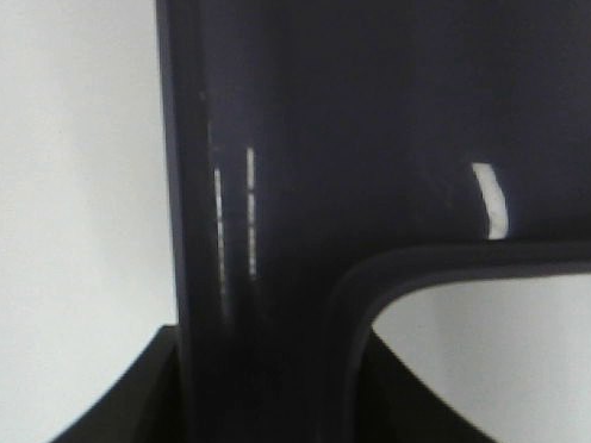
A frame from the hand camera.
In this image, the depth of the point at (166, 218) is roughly 19 cm.
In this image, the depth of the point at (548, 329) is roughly 19 cm.
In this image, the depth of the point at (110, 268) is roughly 19 cm.
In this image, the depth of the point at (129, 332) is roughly 20 cm.
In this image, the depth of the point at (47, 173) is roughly 19 cm.
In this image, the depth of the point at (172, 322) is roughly 20 cm.
